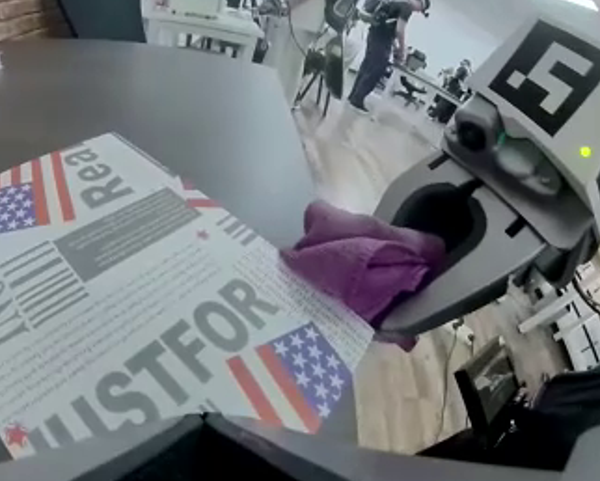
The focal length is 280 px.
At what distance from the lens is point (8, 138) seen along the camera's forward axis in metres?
0.19

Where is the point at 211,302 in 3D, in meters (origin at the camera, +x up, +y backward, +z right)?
(-0.031, -0.133, -0.043)

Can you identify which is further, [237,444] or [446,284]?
[446,284]

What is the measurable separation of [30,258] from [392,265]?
19.3 centimetres

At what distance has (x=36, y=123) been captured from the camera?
0.736 ft

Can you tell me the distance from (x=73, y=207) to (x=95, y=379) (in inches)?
4.31

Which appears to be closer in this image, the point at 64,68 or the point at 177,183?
the point at 177,183

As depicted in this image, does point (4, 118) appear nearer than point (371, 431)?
Yes

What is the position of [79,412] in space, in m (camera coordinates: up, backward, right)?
(-0.065, -0.071, -0.078)

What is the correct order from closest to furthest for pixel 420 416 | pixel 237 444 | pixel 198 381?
pixel 237 444
pixel 198 381
pixel 420 416

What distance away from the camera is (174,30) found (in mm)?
1229

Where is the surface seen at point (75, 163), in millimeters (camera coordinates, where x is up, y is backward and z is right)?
(64, -159, -156)

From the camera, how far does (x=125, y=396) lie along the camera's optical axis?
0.277 feet

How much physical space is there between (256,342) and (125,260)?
81mm

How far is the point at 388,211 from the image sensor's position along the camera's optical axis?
20.3cm

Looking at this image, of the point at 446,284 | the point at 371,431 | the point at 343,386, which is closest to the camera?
the point at 343,386

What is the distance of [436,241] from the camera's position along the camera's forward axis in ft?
0.59

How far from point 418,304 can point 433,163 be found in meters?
0.10

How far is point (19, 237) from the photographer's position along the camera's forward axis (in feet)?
0.34

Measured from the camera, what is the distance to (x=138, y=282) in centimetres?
12.2

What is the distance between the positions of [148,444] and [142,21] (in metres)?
1.49

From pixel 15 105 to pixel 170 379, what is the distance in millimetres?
422

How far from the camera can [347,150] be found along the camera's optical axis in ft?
9.17
